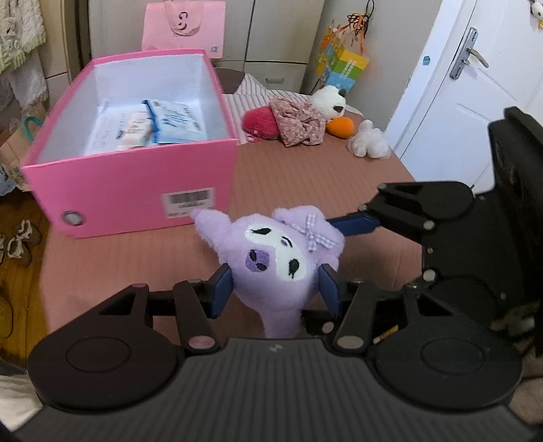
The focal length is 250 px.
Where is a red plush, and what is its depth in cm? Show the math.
Location: (257, 121)
Edges: (242, 129), (276, 120)
Size in pixels = √((276 - 242)² + (129 - 120)²) = 35 px
True size ≈ 5.7 cm
Distance = focal length × true size / size in pixels = 250 × 5.7 / 35 = 40.7 cm
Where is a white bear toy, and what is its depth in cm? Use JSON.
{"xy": [327, 101], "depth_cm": 43.2}
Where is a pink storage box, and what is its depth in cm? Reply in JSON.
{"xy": [135, 190], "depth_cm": 20.2}
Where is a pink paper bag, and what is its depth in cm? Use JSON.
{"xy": [185, 27], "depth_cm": 72.4}
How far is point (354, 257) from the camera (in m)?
0.286
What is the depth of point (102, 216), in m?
0.210
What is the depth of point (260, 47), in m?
1.019
